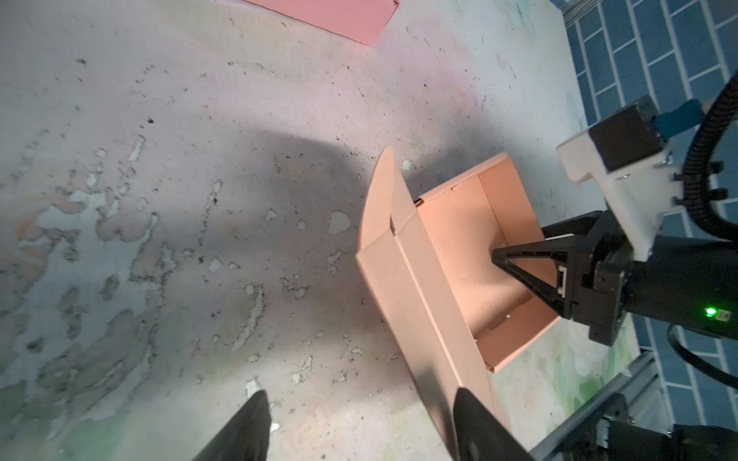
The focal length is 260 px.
Say which is nearer to the lens: the spot at pixel (320, 337) or the spot at pixel (172, 387).
(1) the spot at pixel (320, 337) (2) the spot at pixel (172, 387)
Answer: 2
what depth is the spot at pixel (239, 331) at
(1) 0.033 metres (2) 0.167 metres (3) 0.057 metres (4) 0.098 metres
Answer: 2
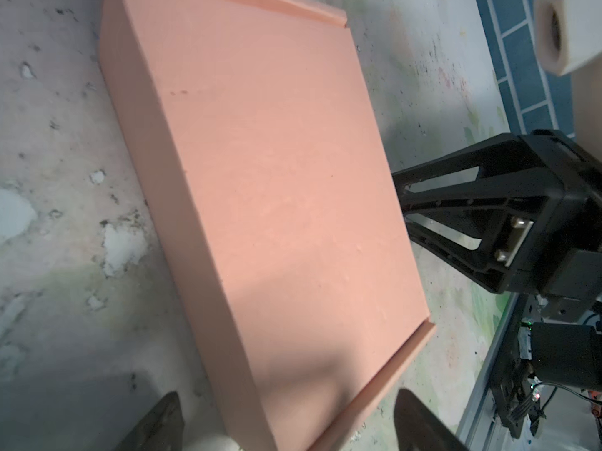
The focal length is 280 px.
Say which is nearer to the lens: the spot at pixel (343, 144) or the spot at pixel (235, 184).
(1) the spot at pixel (343, 144) (2) the spot at pixel (235, 184)
Answer: 2
what depth is the spot at pixel (269, 393) at
(1) 0.081 metres (2) 0.027 metres (3) 0.046 metres
Answer: 1
